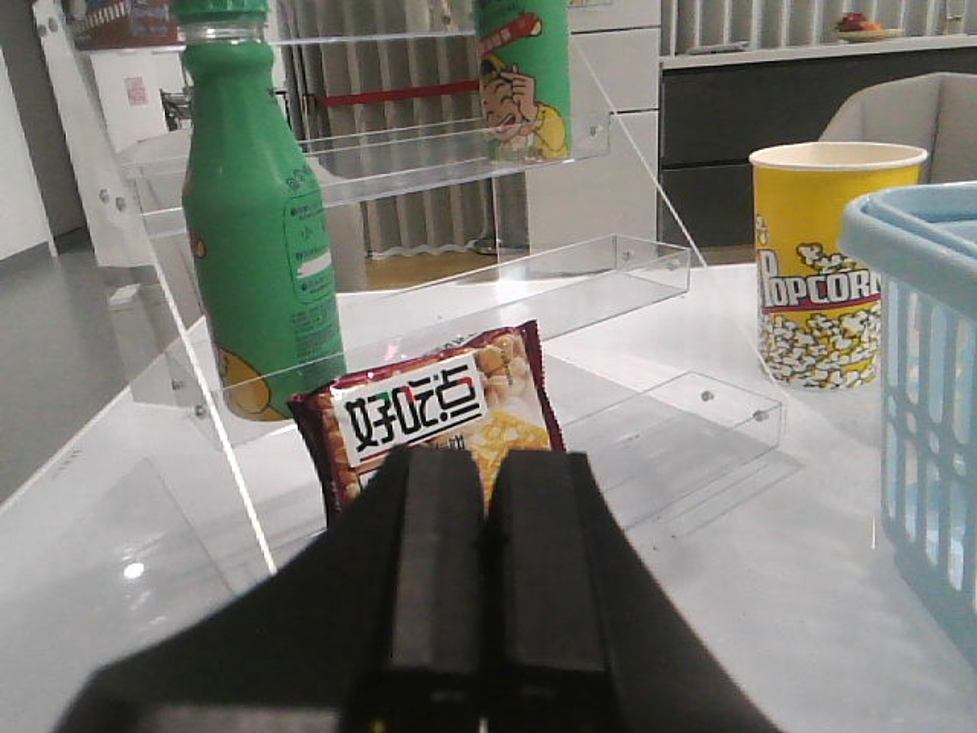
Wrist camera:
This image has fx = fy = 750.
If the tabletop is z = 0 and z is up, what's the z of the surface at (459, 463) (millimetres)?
209
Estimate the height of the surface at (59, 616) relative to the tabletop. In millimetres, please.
0
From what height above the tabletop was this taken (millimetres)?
265
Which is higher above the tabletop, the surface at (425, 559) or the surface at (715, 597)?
surface at (425, 559)
